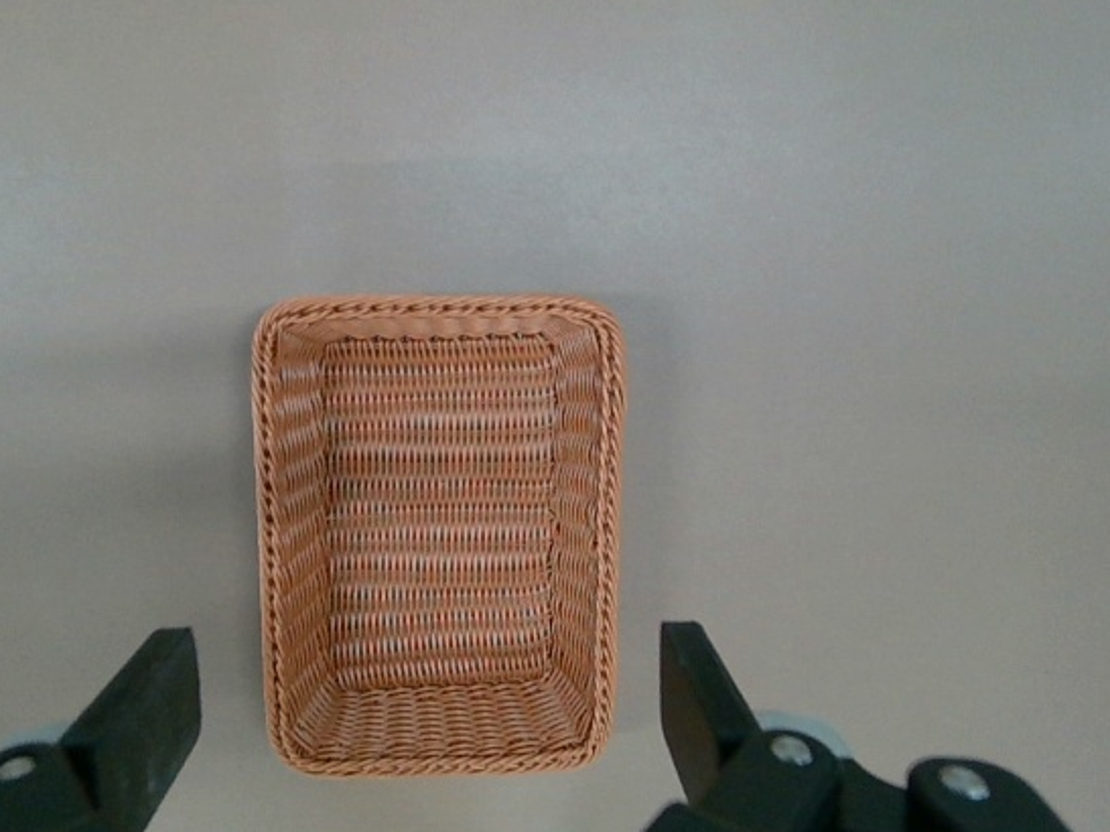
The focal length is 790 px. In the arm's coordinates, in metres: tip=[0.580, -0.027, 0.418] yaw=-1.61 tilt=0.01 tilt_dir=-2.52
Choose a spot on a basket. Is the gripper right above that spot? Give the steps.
Basket: at (439, 435)
Spot straight below the gripper: (458, 367)
Error right in the image ~ -0.014 m
Error up in the image ~ -0.050 m
Image right, in the arm's axes = (cos(yaw), sin(yaw)) = (cos(-1.61), sin(-1.61)) = (-0.039, -0.999)
Image up, in the arm's axes = (-sin(yaw), cos(yaw)) = (0.999, -0.039)
Move = error right * image right + error up * image up = -0.014 * (-0.039, -0.999) + (-0.050) * (0.999, -0.039) = (-0.049, 0.016) m
Target = tip + move = (0.580, -0.027) + (-0.049, 0.016) = (0.531, -0.011) m
Distance to move = sqrt((-0.049)**2 + 0.016**2) = 0.052 m
Lined up (within 0.02 m)? 0.052 >= 0.02, so no
